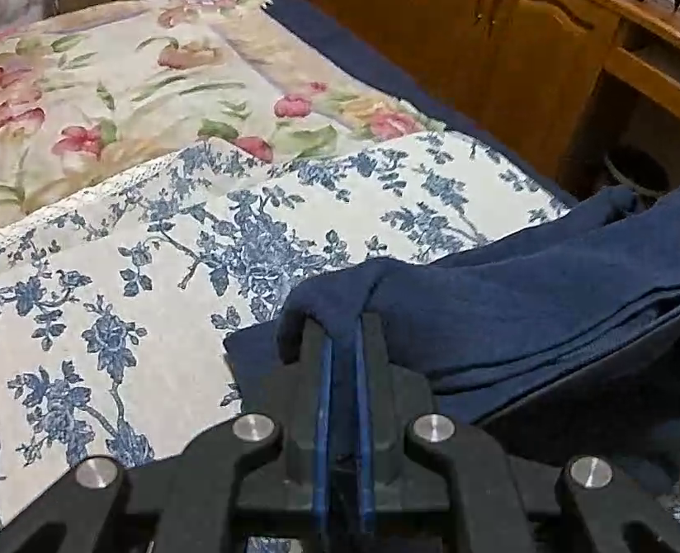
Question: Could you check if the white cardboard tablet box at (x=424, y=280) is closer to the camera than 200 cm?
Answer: I can't find the white cardboard tablet box in this picture.

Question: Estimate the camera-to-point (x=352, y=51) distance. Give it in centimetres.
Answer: Roughly 106.0 cm

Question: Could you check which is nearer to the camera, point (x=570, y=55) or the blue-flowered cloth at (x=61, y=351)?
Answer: The blue-flowered cloth at (x=61, y=351)

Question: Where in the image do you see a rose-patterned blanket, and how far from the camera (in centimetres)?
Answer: (x=61, y=95), 81.5 cm

